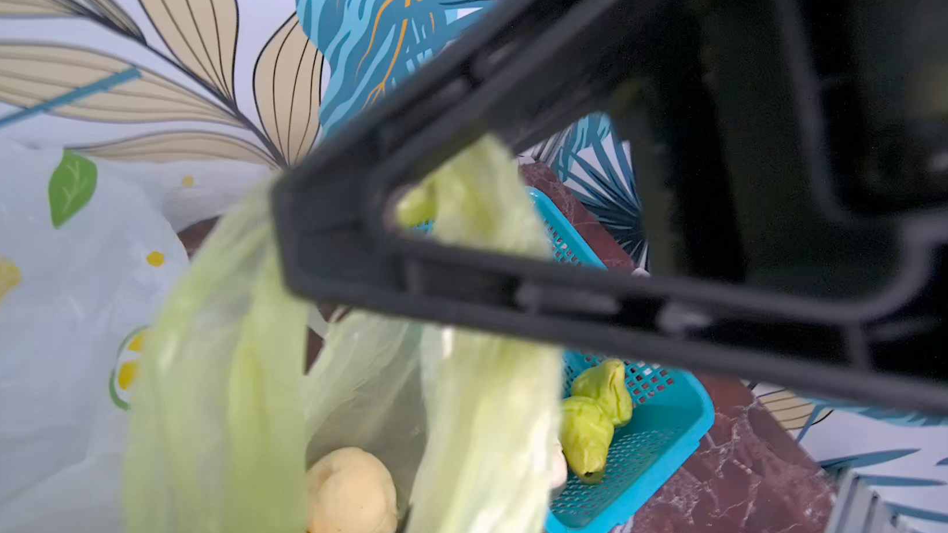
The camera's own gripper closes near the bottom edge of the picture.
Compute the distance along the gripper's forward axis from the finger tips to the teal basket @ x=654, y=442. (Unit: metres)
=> approximately 0.234 m
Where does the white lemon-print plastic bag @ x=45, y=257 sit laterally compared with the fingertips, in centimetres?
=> 26.9 cm to the left
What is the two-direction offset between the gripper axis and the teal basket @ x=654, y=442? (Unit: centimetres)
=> 20.3 cm to the right, then 21.9 cm down
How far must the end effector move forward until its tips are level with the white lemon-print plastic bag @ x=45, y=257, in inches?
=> approximately 6.9 in
